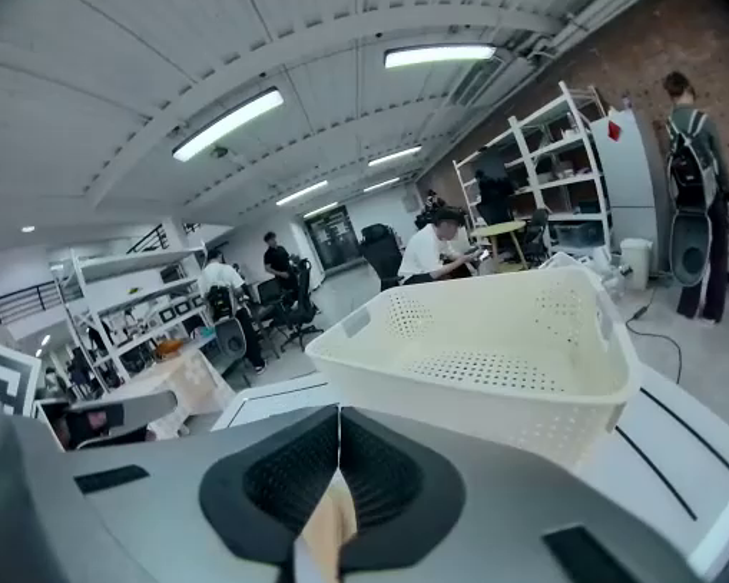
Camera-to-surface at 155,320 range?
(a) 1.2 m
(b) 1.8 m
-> (b)
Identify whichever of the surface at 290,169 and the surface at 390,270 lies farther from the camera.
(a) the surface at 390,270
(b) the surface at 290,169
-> (b)
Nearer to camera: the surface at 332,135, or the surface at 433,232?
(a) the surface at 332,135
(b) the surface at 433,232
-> (b)
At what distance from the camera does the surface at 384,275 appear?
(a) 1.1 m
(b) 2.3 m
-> (b)
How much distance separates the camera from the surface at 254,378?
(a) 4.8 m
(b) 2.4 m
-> (b)
